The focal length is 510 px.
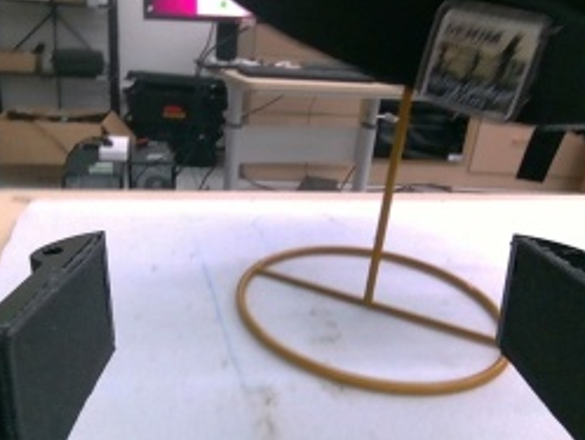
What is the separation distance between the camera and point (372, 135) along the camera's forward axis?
2105mm

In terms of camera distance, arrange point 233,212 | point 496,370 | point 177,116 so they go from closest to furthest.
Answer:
point 496,370
point 233,212
point 177,116

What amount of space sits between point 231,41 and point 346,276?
1.630 metres

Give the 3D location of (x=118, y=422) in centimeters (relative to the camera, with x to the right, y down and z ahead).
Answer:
(-7.2, 8.4, 20.3)

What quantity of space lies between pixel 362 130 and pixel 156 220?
1.769m

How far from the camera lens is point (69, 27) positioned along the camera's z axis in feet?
9.476

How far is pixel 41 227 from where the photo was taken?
393mm

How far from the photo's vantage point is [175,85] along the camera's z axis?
2741 mm

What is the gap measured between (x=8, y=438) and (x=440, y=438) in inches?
7.52

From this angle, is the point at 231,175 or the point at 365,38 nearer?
the point at 365,38

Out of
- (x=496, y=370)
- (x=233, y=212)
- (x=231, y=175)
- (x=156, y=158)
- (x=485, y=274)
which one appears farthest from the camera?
(x=231, y=175)

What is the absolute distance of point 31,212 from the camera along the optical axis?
42.0 cm

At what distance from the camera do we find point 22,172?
2.401m

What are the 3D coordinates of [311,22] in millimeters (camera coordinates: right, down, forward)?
(6, -71, 186)

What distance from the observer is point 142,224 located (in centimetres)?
40.7

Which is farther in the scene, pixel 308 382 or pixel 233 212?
pixel 233 212

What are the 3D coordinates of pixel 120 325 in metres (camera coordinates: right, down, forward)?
(-0.093, 0.057, 0.268)

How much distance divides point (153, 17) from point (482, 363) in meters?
1.616

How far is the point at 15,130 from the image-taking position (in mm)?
2274

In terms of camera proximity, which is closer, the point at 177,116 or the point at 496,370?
the point at 496,370

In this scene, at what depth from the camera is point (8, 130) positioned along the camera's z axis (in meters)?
2.269

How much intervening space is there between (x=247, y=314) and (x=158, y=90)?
2667mm

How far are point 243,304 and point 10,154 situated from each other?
2416mm
